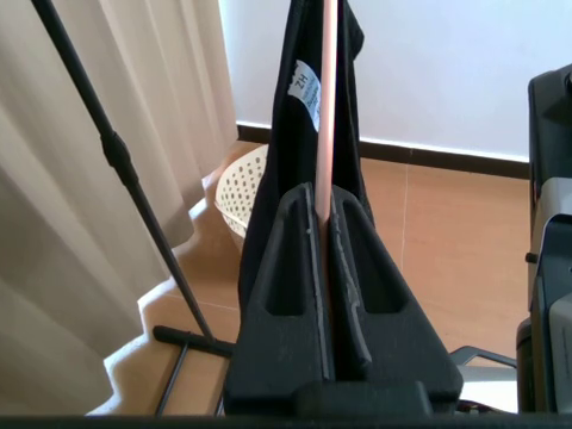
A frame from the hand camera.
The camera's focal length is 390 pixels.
depth of the surface at (x=446, y=55)
In m, please.
The surface at (x=446, y=55) sits about 1.28 m away.
Need depth of the surface at (x=498, y=350) from the camera. In m, please.
Somewhere near 1.13 m.
Does the surface at (x=159, y=393) or the surface at (x=477, y=213) sit farther from the camera?
That would be the surface at (x=477, y=213).
What's the 3D distance the surface at (x=498, y=350) to the surface at (x=479, y=147)? In m, please.
Somewhere around 0.78 m.
I'd like the distance from the camera to the surface at (x=235, y=191). In m, please.
Maybe 1.31 m.
Give me the direct distance from the surface at (x=159, y=393) to the surface at (x=235, y=191). In m, please.
About 0.66 m.
